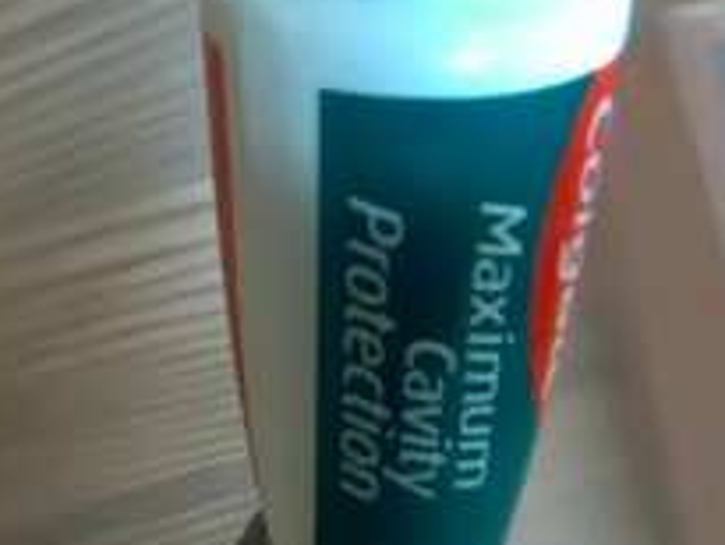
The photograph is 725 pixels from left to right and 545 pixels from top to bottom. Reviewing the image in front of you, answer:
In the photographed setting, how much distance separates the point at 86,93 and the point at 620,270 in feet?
0.49

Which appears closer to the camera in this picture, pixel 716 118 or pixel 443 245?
pixel 443 245

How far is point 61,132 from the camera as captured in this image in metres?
0.30

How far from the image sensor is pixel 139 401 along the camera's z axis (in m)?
0.30

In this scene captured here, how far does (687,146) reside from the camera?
0.25 metres

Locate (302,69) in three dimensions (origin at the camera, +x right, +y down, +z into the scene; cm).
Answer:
(-0.3, -1.0, 5.6)

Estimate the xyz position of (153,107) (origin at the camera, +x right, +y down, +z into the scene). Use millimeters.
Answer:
(-55, -44, 300)

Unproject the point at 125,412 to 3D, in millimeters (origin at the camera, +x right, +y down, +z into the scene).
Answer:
(-62, 36, 304)

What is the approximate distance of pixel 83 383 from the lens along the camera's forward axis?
0.991ft

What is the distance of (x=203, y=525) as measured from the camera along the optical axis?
1.015 feet

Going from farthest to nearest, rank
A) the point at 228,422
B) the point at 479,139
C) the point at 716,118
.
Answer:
the point at 228,422 → the point at 716,118 → the point at 479,139

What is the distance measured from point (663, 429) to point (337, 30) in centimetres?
28.2

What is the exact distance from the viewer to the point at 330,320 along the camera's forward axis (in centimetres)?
6.0

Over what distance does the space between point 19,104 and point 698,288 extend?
0.573ft

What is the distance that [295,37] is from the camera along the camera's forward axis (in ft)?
0.18

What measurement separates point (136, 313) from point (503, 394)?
0.25m

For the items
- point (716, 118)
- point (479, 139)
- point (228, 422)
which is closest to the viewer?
point (479, 139)

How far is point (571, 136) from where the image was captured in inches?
2.23

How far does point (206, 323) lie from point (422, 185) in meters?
0.26

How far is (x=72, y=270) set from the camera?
300mm

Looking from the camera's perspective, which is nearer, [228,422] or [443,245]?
[443,245]

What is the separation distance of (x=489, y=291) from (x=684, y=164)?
205mm
